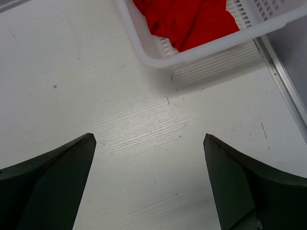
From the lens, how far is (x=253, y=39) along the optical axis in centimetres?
37.4

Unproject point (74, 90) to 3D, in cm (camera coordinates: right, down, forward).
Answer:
(-15.4, -4.9, 40.2)

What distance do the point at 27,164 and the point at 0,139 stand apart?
1.328 ft

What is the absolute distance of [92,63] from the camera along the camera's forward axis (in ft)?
1.33

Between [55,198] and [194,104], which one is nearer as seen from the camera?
[55,198]

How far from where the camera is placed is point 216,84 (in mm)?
366

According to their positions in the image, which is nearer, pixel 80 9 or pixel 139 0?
pixel 139 0

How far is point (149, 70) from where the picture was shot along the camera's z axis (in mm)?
388

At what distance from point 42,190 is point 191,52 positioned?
241 millimetres

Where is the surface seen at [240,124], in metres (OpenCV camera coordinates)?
(0.151, 0.017, 0.349)

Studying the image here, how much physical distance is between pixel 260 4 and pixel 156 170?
34.4cm

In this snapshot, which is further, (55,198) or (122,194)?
(122,194)

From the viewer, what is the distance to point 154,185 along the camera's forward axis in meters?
0.35

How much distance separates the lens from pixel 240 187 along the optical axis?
8.6 cm

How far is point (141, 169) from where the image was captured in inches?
14.08

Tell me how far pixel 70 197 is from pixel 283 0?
0.39 m

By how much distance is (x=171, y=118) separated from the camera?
0.37 m
